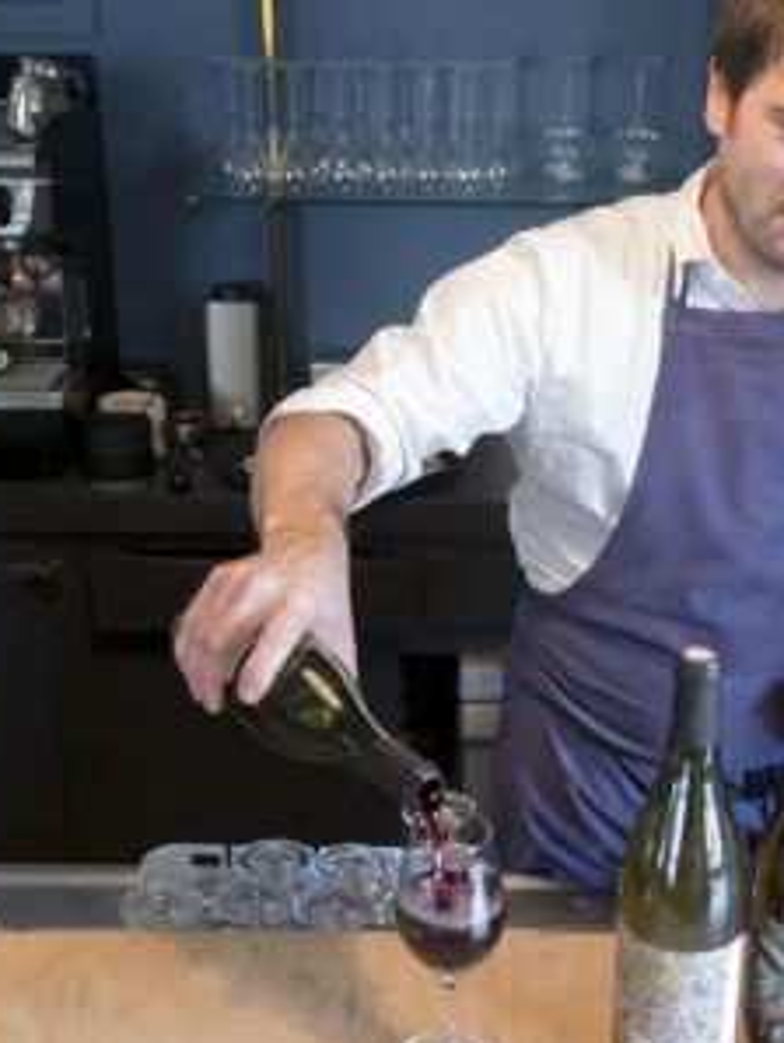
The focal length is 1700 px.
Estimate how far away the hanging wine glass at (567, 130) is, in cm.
312.7
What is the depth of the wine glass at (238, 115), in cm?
305.3
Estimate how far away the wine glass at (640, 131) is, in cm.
310.4
